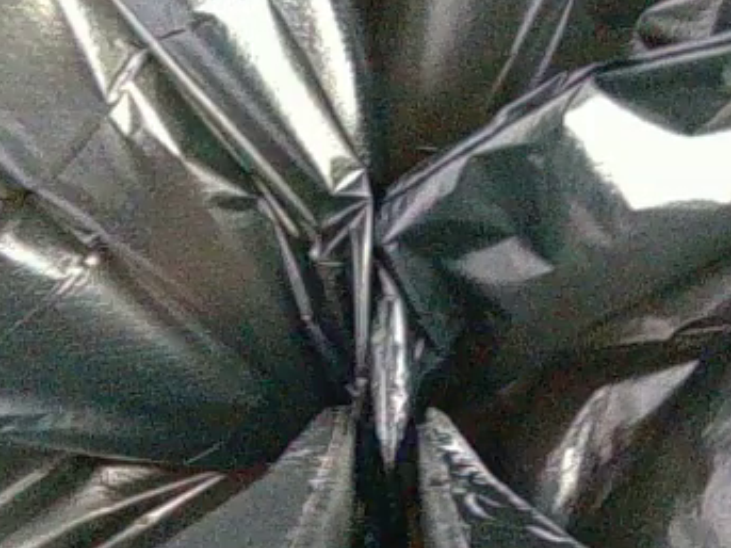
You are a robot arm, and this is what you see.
### Looking at this photo, is the spot at (440, 491) or the spot at (267, 265) farther from where the picture was taken?
The spot at (267, 265).

### i need the depth for the spot at (261, 9)
A rough figure will do.
Approx. 13 centimeters.

### the depth at the spot at (235, 470)? A rough figure will do.
Approx. 14 centimeters.

### depth of the spot at (627, 271)
A rough figure will do.
Approx. 14 centimeters.

### the depth at the spot at (165, 148)? A rough figure will do.
Approx. 13 centimeters.

### Give me the range from the camera to the spot at (62, 416). A rough figure will do.
Approx. 13 centimeters.

